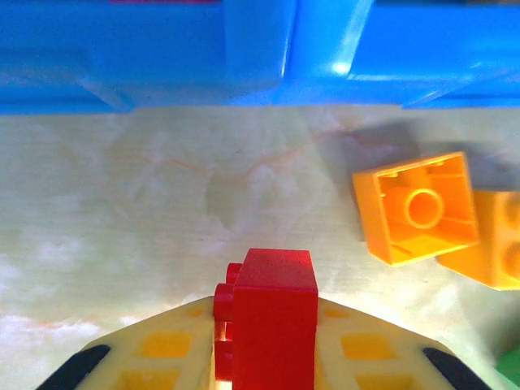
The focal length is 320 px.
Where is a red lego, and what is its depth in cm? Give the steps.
Location: (268, 298)
Edges: (214, 319), (316, 319)
Span in pixels = 316 − 214 = 102 px
Physical span ≈ 2.5 cm
Distance = focal length × physical span ÷ span in pixels = 320 × 2.5 ÷ 102 = 7.8 cm
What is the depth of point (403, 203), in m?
0.10
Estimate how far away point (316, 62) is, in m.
0.06
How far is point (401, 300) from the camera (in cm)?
13.0
